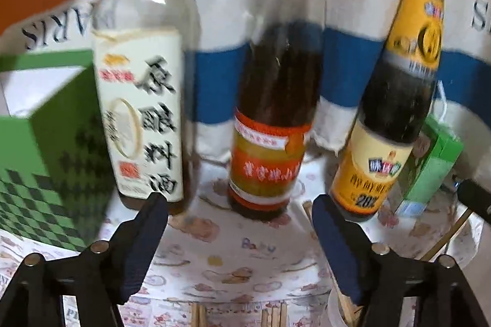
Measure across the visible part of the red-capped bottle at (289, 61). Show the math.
Physical size: about 5.2 cm
Opposite edges: (248, 52), (322, 68)
Size in pixels = sqrt((322 - 248)^2 + (68 - 52)^2) = 76 px
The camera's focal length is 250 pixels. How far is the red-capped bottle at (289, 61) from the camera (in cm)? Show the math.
Distance from the camera = focal length * physical size / size in pixels = 250 * 5.2 / 76 = 17.1 cm
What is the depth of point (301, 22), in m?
0.148
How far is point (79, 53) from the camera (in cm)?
20.7
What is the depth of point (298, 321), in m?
0.251
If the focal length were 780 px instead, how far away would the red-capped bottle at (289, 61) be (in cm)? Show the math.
Distance from the camera = focal length * physical size / size in pixels = 780 * 5.2 / 76 = 53.4 cm
